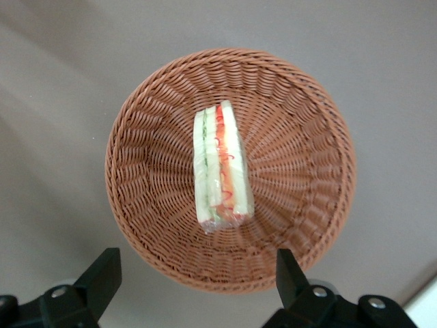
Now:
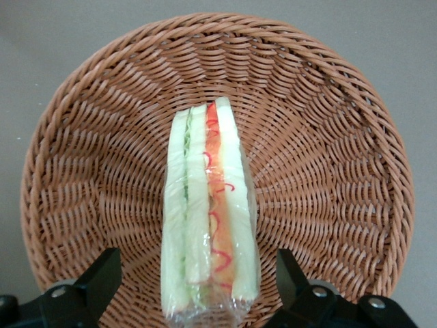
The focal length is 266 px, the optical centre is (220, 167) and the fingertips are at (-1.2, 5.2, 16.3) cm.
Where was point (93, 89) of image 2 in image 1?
[143, 103]
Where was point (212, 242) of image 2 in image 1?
[222, 186]
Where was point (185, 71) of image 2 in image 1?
[200, 84]
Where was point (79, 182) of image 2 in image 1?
[136, 164]
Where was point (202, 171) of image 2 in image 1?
[214, 149]
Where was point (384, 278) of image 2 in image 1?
[338, 211]
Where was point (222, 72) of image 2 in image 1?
[225, 83]
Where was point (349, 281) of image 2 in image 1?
[320, 217]
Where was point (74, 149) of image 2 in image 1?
[133, 142]
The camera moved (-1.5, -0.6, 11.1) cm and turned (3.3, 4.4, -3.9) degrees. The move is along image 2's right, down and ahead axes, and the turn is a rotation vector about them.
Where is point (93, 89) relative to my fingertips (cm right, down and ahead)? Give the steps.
In image 1: (143, 103)
Lens distortion: small
Corrected for the turn = (143, 103) rotated by (-3.3, -4.4, 3.9) degrees = (126, 112)
Disparity in x = 126 − 93 = 33 px
Pixels from centre = 126 − 220 = -94 px
Depth = (focal length × move right − pixels from centre × move ahead) / disparity = (266 × (-1.5) − (-94) × 11.1) / 33 = (-399 − (-1043.4)) / 33 = 644.4 / 33 = 19.5 cm
Right of the camera = (x − centre x) × depth / focal length = (93 − 220) × 19.5 / 266 = -9.3 cm
Down from the camera = (y − centre y) × depth / focal length = (89 − 167) × 19.5 / 266 = -5.7 cm
From the fingertips = (right, down, depth) − fingertips = (-9.3, -5.7, 19.5) − (-1.2, 5.2, 16.3) = (-8.1, -10.9, 3.2) cm
Between the fingers? no
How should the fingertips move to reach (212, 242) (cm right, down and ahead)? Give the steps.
In image 1: (222, 186)
Lens distortion: small
Corrected for the turn = (222, 186) rotated by (-3.3, -4.4, 3.9) degrees = (200, 201)
Disparity in y = 201 − 242 = -41 px
Pixels from centre = 201 − 167 = 34 px
Depth = (focal length × move down − pixels from centre × move ahead) / disparity = (266 × (-0.6) − 34 × 11.1) / (-41) = (-159.6 − 377.4) / (-41) = -537 / (-41) = 13.1 cm
Right of the camera = (x − centre x) × depth / focal length = (212 − 220) × 13.1 / 266 = -0.4 cm
Down from the camera = (y − centre y) × depth / focal length = (242 − 167) × 13.1 / 266 = 3.7 cm
From the fingertips = (right, down, depth) − fingertips = (-0.4, 3.7, 13.1) − (-1.2, 5.2, 16.3) = (0.8, -1.5, -3.2) cm
Between the fingers? no
